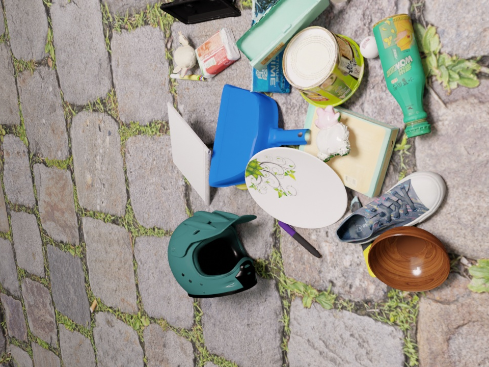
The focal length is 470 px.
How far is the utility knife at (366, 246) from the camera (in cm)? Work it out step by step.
Opposite edges: (354, 197), (374, 277)
Real size parallel to the image plane ~ 17.2 cm
Size in pixels = sqrt((374 - 354)**2 + (277 - 197)**2) = 82 px
Depth = focal length * real size / size in pixels = 470 * 17.2 / 82 = 98.6 cm
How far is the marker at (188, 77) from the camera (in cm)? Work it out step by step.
Opposite edges: (170, 76), (206, 78)
Real size parallel to the image plane ~ 9.5 cm
Size in pixels = sqrt((206 - 170)**2 + (78 - 76)**2) = 36 px
Depth = focal length * real size / size in pixels = 470 * 9.5 / 36 = 124.0 cm
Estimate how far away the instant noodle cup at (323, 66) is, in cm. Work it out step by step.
Opposite edges: (282, 66), (364, 66)
Real size parallel to the image plane ~ 15.6 cm
Size in pixels = 364 - 282 = 82 px
Depth = focal length * real size / size in pixels = 470 * 15.6 / 82 = 89.4 cm
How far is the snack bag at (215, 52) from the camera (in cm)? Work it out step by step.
Opposite edges: (199, 66), (235, 40)
Real size parallel to the image plane ~ 10.7 cm
Size in pixels = sqrt((235 - 199)**2 + (66 - 40)**2) = 44 px
Depth = focal length * real size / size in pixels = 470 * 10.7 / 44 = 114.3 cm
